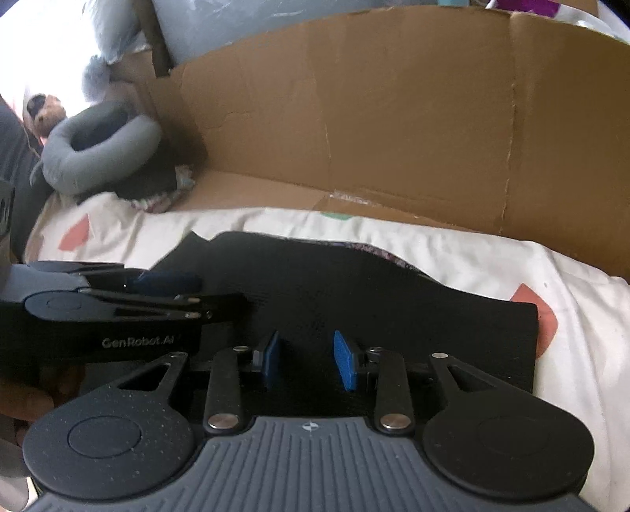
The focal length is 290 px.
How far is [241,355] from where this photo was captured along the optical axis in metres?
0.093

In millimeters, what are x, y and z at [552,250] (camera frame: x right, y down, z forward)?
(219, -18, 203)

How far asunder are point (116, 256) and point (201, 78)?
0.309 metres

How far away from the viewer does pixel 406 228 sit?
27.4cm

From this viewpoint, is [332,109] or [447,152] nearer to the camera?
[447,152]

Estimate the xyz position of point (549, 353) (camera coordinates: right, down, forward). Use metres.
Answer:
(0.165, 0.058, 0.150)

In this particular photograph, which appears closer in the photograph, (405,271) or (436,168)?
(405,271)

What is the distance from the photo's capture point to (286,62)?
0.278 metres

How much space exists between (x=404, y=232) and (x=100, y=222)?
17.49 inches

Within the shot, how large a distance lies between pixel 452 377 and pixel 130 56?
68.8 cm

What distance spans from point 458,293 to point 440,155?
139mm

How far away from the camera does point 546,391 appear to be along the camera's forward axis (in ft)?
0.442

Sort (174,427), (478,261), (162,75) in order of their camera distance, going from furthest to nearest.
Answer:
1. (162,75)
2. (478,261)
3. (174,427)

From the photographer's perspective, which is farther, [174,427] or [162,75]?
[162,75]

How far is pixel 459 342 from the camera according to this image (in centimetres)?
15.5

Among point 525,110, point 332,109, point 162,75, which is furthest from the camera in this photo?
point 162,75

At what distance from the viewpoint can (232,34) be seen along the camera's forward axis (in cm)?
31.3

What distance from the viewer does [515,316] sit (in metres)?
0.159

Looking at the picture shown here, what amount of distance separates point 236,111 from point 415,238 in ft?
1.075

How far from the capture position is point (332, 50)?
0.234 meters

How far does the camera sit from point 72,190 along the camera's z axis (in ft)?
1.310

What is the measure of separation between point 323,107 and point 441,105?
14.0cm

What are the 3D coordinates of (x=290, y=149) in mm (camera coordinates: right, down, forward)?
(-32, -165, 377)
